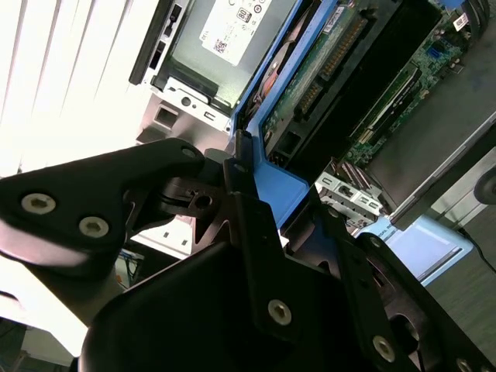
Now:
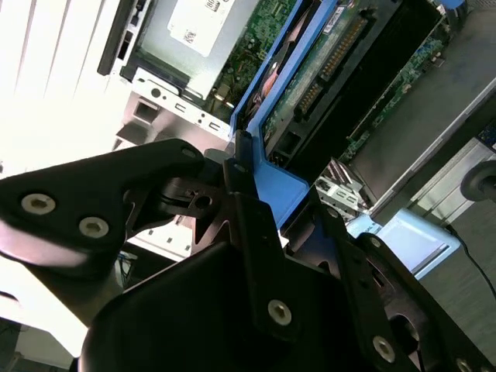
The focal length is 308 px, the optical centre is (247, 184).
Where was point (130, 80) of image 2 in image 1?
[161, 90]
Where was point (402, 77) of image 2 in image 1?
[420, 83]
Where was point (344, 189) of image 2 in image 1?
[365, 195]
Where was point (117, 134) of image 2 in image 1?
[137, 139]
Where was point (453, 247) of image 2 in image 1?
[466, 250]
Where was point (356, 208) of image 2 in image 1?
[377, 213]
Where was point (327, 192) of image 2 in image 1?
[350, 198]
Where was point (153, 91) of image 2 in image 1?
[184, 99]
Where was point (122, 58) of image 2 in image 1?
[153, 67]
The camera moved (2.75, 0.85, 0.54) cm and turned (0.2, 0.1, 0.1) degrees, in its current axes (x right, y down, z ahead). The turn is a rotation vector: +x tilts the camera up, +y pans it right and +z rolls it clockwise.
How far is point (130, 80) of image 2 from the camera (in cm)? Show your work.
Same point in image 1: (161, 90)
Lens distortion: small
Without the rotation = (161, 90) rotated by (-0.2, -0.1, -0.1) degrees = (160, 91)
Disparity in x = 160 - 130 = 30 px
Pixels from centre = 160 - 247 = -87 px
Depth = (focal length * move right - pixels from centre * move ahead) / disparity = (308 * 2.75 - (-87) * 0.54) / 30 = (847 - (-46.98)) / 30 = 893.98 / 30 = 29.8 cm
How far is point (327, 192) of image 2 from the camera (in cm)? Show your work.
Same point in image 1: (350, 198)
Lens distortion: small
Without the rotation = (350, 198) rotated by (-0.2, -0.1, -0.1) degrees = (349, 199)
Disparity in x = 349 - 327 = 22 px
Pixels from centre = 349 - 247 = 102 px
Depth = (focal length * move right - pixels from centre * move ahead) / disparity = (308 * 2.75 - 102 * 0.54) / 22 = (847 - 55.08) / 22 = 791.92 / 22 = 36.0 cm
